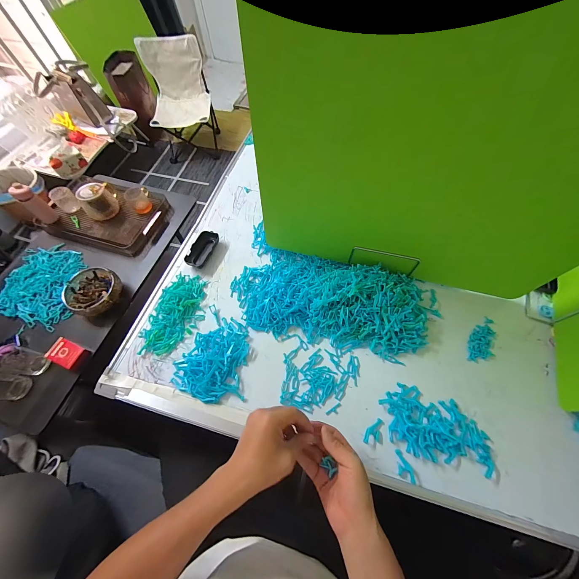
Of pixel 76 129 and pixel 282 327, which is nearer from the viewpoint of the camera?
pixel 282 327

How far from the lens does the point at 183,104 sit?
154.0 cm

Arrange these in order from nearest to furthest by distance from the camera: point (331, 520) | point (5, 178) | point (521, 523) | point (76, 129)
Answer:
point (331, 520) → point (521, 523) → point (5, 178) → point (76, 129)

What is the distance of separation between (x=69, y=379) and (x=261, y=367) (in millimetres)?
509

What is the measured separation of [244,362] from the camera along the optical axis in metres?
0.525

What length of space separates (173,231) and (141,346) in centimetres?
46.4

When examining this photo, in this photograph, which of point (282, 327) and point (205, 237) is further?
point (205, 237)

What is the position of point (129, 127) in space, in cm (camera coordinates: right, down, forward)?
(-93.6, -95.0, 147.0)

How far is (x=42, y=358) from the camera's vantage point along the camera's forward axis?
65.5 cm

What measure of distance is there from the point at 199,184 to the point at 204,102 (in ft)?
1.589

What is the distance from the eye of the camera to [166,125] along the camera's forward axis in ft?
4.646

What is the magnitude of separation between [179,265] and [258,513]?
0.557 metres

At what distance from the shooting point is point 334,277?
546 millimetres

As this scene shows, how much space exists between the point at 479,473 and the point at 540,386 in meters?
0.213

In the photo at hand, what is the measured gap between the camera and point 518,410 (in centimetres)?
46.9

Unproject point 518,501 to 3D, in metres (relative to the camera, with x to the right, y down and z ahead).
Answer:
(0.377, 0.350, 0.414)

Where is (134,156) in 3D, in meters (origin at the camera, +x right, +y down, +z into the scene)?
(-0.972, -0.832, 1.578)

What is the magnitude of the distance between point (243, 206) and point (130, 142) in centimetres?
129.5

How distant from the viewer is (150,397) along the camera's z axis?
49.3 centimetres

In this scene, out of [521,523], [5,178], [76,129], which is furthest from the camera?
[76,129]

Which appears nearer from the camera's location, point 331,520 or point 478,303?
point 331,520

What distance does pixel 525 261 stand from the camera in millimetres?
575

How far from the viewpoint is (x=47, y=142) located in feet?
4.185
